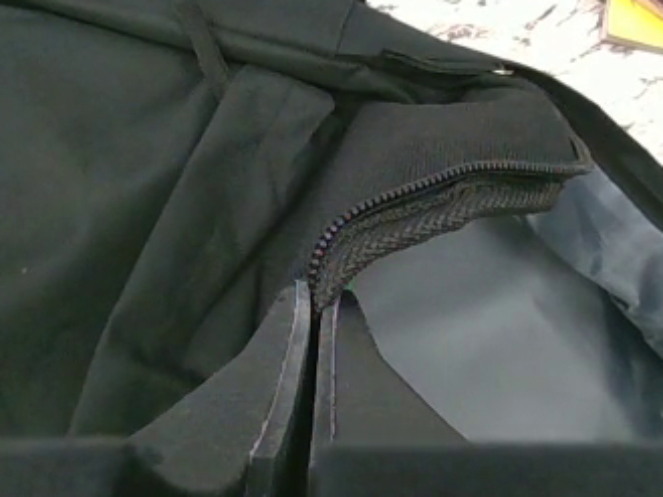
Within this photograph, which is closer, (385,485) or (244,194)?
(385,485)

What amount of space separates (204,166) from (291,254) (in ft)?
0.181

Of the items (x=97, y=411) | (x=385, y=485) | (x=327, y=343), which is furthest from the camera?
(x=97, y=411)

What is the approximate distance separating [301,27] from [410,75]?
50 millimetres

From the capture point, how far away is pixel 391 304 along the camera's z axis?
0.354 meters

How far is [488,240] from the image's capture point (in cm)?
35.8

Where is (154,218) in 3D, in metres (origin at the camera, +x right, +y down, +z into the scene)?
(-0.076, -0.013, 0.341)

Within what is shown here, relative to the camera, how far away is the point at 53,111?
34.6 centimetres

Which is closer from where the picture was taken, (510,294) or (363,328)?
(363,328)

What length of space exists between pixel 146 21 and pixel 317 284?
0.233 m

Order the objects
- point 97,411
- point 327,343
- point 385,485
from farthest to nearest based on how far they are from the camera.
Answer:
point 97,411 → point 327,343 → point 385,485

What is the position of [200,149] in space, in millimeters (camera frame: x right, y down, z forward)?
(-53, -41, 324)

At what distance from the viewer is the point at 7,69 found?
1.150ft

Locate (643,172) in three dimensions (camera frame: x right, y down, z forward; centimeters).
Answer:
(12.4, -3.0, 30.6)

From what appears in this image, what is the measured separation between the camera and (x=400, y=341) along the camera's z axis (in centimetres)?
35.3

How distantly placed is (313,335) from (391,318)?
234 millimetres

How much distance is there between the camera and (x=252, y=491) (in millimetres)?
53

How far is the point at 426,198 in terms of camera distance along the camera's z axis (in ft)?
0.499

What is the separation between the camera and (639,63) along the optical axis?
0.381m

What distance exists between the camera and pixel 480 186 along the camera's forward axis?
0.161 m

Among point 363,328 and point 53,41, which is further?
point 53,41

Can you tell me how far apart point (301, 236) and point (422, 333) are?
0.227ft

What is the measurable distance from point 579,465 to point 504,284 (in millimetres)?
330
